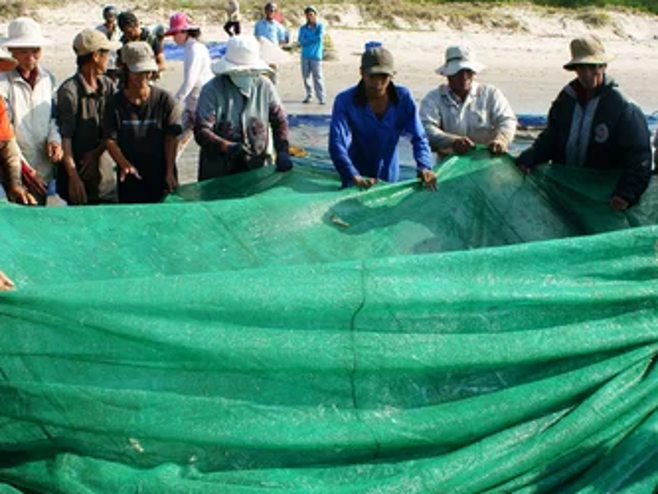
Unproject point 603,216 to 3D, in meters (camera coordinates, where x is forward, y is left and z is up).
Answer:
(4.62, -1.36, 0.15)

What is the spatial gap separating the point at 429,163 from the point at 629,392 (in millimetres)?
1899

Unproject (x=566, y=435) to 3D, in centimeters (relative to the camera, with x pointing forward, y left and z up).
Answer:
(312, -79, -63)

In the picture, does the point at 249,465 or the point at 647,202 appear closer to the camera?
the point at 249,465

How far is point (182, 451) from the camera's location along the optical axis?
2869 millimetres

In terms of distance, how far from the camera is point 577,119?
4675 millimetres

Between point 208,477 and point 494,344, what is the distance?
3.45 ft

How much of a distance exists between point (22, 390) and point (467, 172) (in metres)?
2.57

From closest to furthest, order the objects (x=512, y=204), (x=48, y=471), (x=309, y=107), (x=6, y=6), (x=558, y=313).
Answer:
(x=48, y=471) → (x=558, y=313) → (x=512, y=204) → (x=309, y=107) → (x=6, y=6)

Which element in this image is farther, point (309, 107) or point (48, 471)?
point (309, 107)

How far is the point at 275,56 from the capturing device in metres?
6.64

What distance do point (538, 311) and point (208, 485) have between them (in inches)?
51.1

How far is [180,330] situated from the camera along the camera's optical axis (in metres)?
2.86

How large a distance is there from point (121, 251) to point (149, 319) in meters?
1.04

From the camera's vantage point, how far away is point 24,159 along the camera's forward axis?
16.6 ft

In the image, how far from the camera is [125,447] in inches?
111

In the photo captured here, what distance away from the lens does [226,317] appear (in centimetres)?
293

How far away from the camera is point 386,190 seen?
4.40m

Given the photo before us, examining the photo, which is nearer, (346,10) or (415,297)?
(415,297)

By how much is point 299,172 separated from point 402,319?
193cm

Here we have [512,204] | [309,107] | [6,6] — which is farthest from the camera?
[6,6]

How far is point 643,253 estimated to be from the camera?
3.52m

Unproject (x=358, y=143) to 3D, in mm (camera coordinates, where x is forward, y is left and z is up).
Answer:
(5012, -160, 563)
